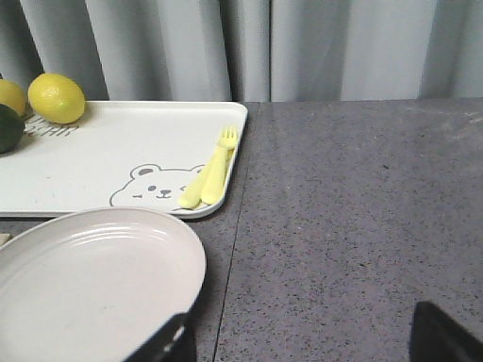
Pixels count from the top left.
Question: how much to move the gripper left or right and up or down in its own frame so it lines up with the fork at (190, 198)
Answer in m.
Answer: The gripper should go 0.124 metres to the left and 0.089 metres down.

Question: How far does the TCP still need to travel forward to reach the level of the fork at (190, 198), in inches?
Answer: 14.9 inches in the pointing direction.

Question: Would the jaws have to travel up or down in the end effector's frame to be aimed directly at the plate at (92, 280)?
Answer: Go down.

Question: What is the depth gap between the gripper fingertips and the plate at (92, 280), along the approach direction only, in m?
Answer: Around 0.275 metres to go.

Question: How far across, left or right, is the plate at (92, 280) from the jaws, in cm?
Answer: That's 19.1 centimetres to the left.

